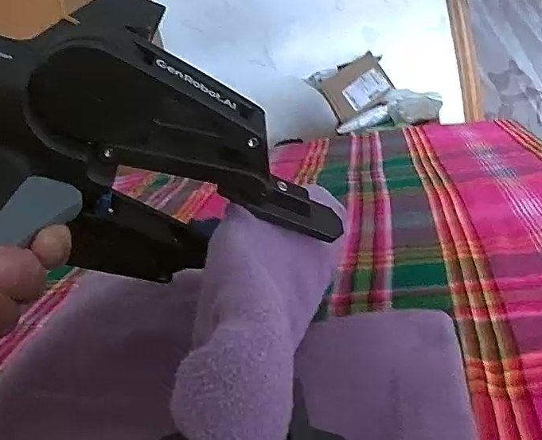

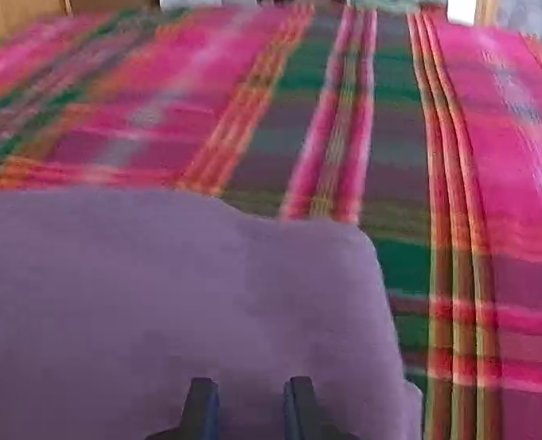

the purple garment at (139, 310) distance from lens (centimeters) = 15.6
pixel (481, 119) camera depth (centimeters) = 33.3
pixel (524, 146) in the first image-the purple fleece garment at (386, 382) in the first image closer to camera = purple fleece garment at (386, 382) in the first image
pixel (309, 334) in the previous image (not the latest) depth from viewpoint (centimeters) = 24.3
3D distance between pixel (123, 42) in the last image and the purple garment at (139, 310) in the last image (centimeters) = 43.5
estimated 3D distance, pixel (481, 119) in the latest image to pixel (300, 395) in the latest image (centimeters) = 29.3
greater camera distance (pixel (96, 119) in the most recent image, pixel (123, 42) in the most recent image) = pixel (123, 42) in the most recent image
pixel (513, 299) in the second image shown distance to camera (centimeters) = 19.7
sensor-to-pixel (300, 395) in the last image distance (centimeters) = 10.8
